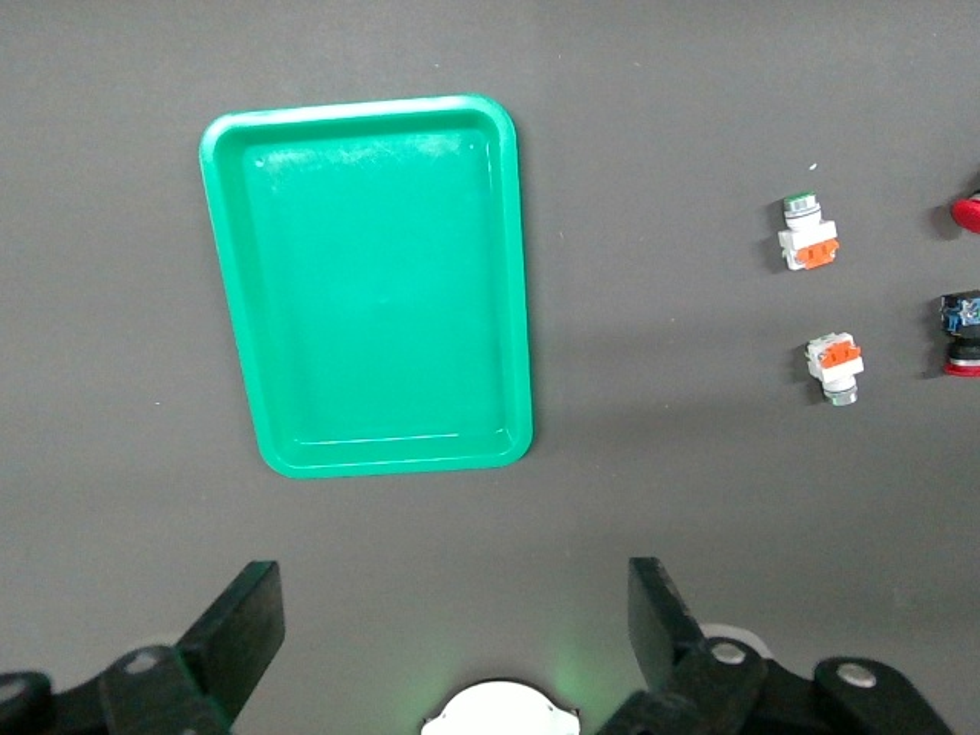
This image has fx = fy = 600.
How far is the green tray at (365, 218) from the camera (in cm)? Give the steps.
Actual size ≈ 33.1 cm
Edges: (354, 105), (383, 473)
Size in the image = √((383 − 354)² + (473 − 105)²) = 369 px
Depth = focal length × actual size / size in the image = 600 × 33.1 / 369 = 53.8 cm
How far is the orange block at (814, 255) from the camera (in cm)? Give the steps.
Actual size ≈ 3.4 cm
Edges: (800, 261), (837, 248)
Size in the image = √((837 − 800)² + (261 − 248)²) = 39 px
Depth = focal length × actual size / size in the image = 600 × 3.4 / 39 = 52.3 cm
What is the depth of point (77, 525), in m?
0.631
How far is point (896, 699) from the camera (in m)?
0.091
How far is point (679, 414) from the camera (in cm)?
58.8
